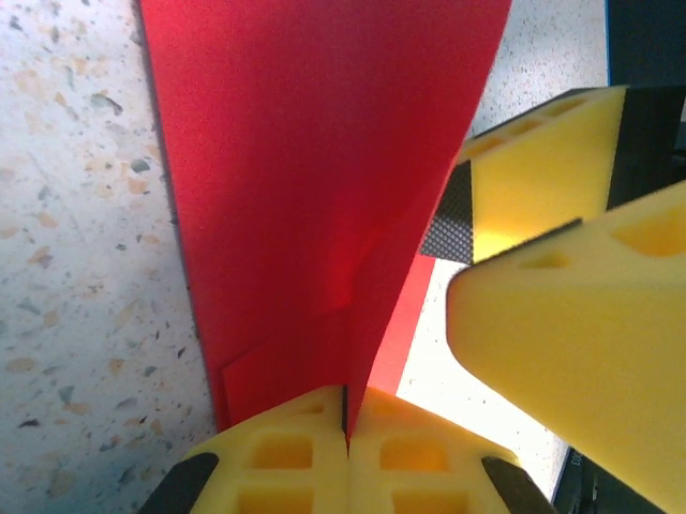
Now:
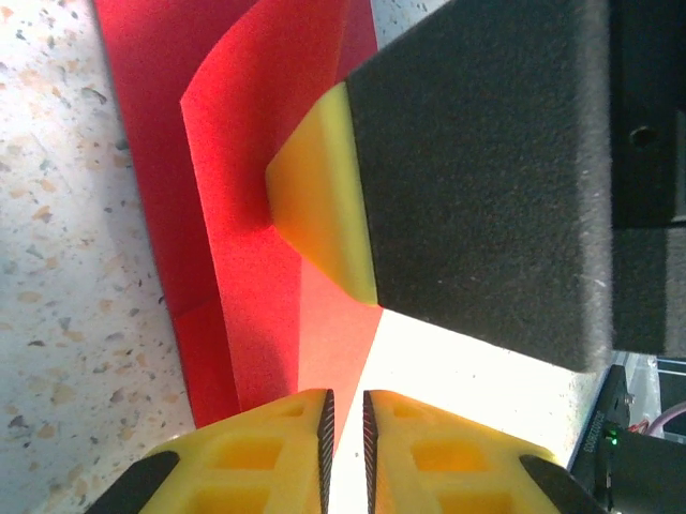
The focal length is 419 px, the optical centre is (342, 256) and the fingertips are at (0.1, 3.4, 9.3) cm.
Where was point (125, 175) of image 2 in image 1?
[143, 202]
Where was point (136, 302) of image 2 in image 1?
[152, 358]
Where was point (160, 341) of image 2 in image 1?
[178, 402]
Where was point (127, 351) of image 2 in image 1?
[140, 419]
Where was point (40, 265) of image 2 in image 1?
[36, 322]
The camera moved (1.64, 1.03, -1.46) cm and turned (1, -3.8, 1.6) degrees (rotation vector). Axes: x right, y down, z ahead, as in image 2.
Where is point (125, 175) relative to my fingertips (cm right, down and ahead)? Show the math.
In image 1: (143, 202)
Lens distortion: small
Without the rotation = (143, 202) rotated by (-1, 3.8, -1.6) degrees = (175, 216)
Disparity in x = 175 - 125 = 50 px
Pixels from centre = 175 - 342 = -167 px
Depth = (focal length * move right - pixels from centre * move ahead) / disparity = (419 * 1.64 - (-167) * (-1.46)) / 50 = (687.16 - 243.82) / 50 = 443.34 / 50 = 8.9 cm
Right of the camera = (x - centre x) * depth / focal length = (125 - 342) * 8.9 / 419 = -4.6 cm
Down from the camera = (y - centre y) * depth / focal length = (175 - 256) * 8.9 / 419 = -1.7 cm
From the fingertips = (right, down, depth) - fingertips = (-4.6, -1.7, 8.9) - (0.1, 3.4, 9.3) = (-4.7, -5.1, -0.4) cm
Is that point where the fingertips would close? no
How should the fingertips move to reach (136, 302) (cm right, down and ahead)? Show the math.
In image 1: (152, 358)
Lens distortion: small
Without the rotation = (152, 358) rotated by (-1, 3.8, -1.6) degrees = (187, 368)
Disparity in y = 368 - 302 = 66 px
Pixels from centre = 368 - 256 = 112 px
Depth = (focal length * move down - pixels from centre * move ahead) / disparity = (419 * 1.03 - 112 * (-1.46)) / 66 = (431.57 - (-163.52)) / 66 = 595.09 / 66 = 9.0 cm
Right of the camera = (x - centre x) * depth / focal length = (136 - 342) * 9.0 / 419 = -4.4 cm
Down from the camera = (y - centre y) * depth / focal length = (302 - 256) * 9.0 / 419 = 1.0 cm
From the fingertips = (right, down, depth) - fingertips = (-4.4, 1.0, 9.0) - (0.1, 3.4, 9.3) = (-4.5, -2.4, -0.3) cm
Is that point where the fingertips would close? no
